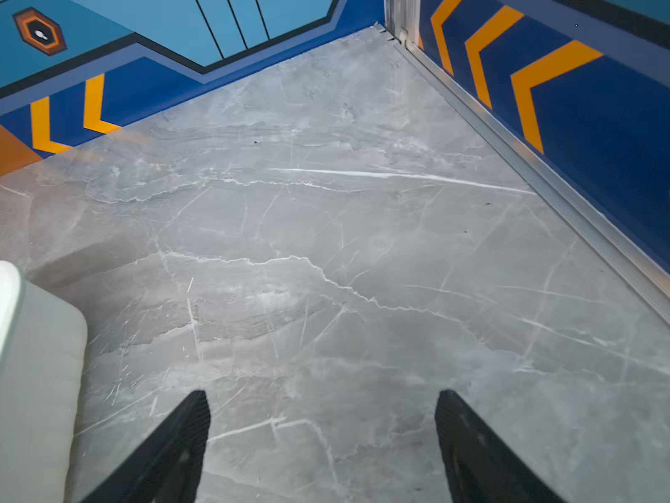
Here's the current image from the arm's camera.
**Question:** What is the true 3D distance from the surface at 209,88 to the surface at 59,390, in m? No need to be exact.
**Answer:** 0.40 m

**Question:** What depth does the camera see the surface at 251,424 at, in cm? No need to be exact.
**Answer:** 17 cm

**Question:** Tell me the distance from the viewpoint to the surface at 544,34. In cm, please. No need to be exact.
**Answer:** 24 cm

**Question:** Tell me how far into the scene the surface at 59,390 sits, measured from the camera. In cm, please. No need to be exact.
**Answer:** 18 cm

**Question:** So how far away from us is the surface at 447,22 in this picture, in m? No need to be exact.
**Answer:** 0.35 m

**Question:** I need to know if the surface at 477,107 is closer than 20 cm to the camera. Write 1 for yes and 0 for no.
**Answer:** 0

